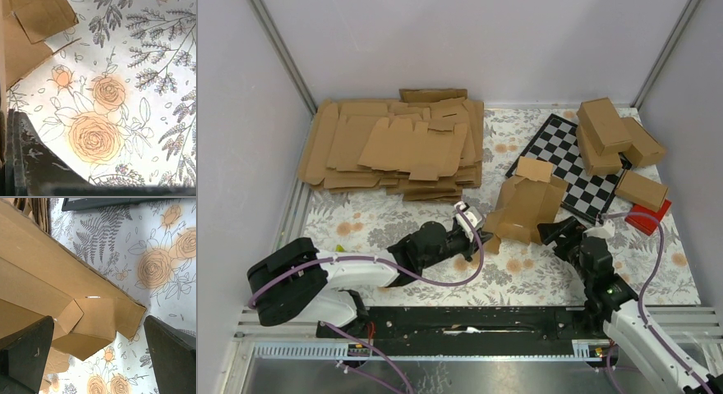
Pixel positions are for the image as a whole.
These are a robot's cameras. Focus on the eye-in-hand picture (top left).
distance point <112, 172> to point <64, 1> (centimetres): 15
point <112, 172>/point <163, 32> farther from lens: point <163, 32>
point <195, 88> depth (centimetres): 32
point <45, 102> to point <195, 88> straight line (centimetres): 13
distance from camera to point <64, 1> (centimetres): 32
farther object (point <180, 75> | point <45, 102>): point <180, 75>
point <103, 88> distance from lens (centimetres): 30
